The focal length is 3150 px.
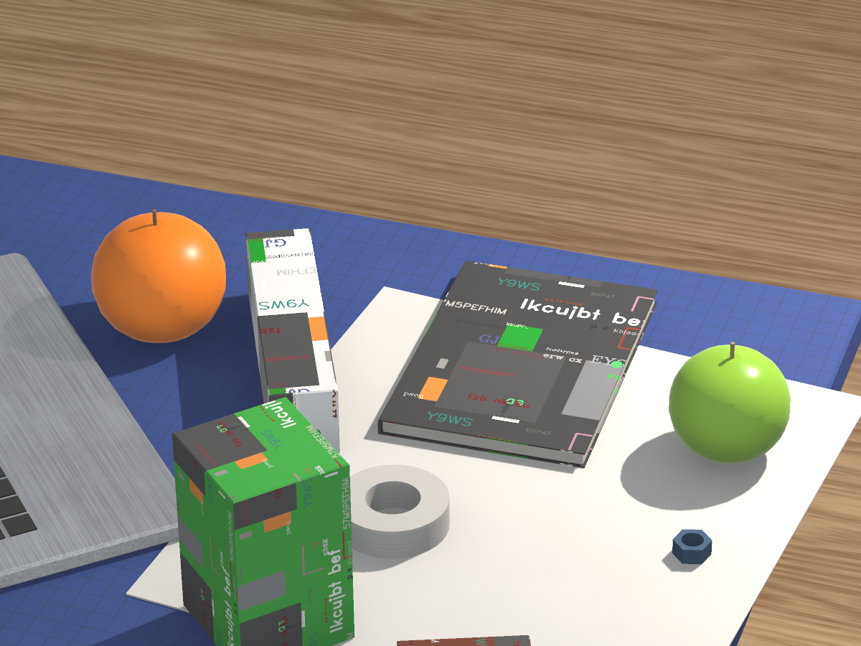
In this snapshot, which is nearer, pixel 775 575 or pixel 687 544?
pixel 687 544

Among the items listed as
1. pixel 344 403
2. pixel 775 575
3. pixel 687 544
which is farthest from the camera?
pixel 775 575

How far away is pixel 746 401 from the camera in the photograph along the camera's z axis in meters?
1.819

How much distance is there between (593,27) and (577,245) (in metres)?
0.532

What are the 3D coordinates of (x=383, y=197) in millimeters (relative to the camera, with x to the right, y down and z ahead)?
(-55, -147, 3690)

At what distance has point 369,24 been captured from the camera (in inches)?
159.52

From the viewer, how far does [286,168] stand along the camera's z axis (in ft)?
12.297

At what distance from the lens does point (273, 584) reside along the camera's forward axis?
5.499ft

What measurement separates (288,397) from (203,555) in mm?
174

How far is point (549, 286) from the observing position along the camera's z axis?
2.005 m

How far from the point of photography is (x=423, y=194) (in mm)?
3695

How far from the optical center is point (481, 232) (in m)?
3.621

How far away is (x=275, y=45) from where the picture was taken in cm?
400.7

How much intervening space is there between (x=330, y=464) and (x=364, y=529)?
12.7 centimetres

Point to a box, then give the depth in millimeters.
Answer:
[265, 530], 1654 millimeters

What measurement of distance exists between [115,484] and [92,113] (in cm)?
207.8

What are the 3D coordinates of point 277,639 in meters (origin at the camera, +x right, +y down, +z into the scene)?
(-0.083, 0.170, 1.697)

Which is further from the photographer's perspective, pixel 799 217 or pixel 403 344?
pixel 799 217
